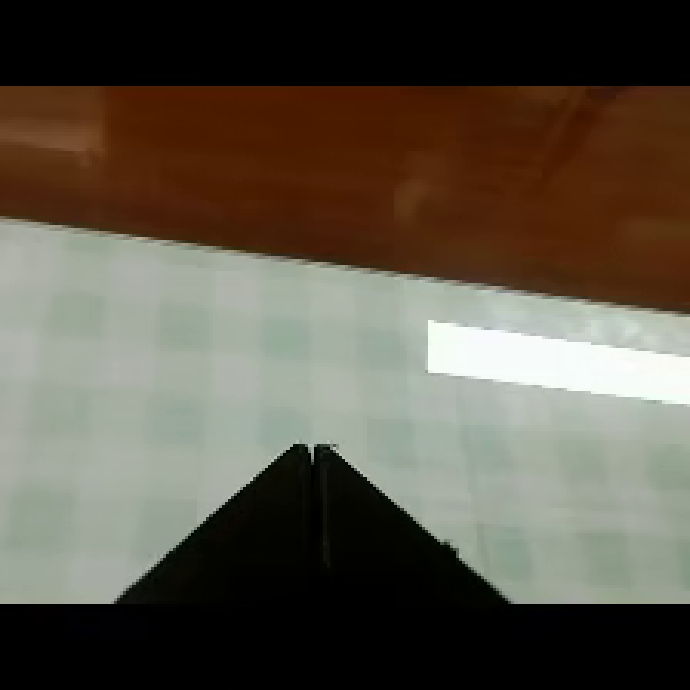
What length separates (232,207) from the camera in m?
0.627

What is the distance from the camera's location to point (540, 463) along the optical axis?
22.18 inches

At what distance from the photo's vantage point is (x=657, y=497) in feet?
1.874

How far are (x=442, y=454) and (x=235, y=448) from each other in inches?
6.03

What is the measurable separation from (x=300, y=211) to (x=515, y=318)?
20.8cm

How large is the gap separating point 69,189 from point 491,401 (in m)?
0.384

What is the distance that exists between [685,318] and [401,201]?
0.981 ft

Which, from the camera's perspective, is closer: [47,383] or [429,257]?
[47,383]

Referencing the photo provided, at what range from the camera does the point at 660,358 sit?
0.656m

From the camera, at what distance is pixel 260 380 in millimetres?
548

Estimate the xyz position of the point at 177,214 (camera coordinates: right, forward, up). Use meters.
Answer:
(-0.122, 0.627, 0.121)

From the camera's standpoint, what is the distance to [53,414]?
49.3 cm

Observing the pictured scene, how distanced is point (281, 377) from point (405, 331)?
0.117m

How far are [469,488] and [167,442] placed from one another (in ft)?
0.715

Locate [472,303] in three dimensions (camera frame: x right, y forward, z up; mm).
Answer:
(131, 642, 46)

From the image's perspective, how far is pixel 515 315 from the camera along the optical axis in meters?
0.645

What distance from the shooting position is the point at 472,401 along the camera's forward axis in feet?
1.907

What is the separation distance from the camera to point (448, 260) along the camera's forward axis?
671mm

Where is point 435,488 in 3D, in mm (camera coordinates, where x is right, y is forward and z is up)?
(82, 531, -94)

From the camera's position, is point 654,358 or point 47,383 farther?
point 654,358
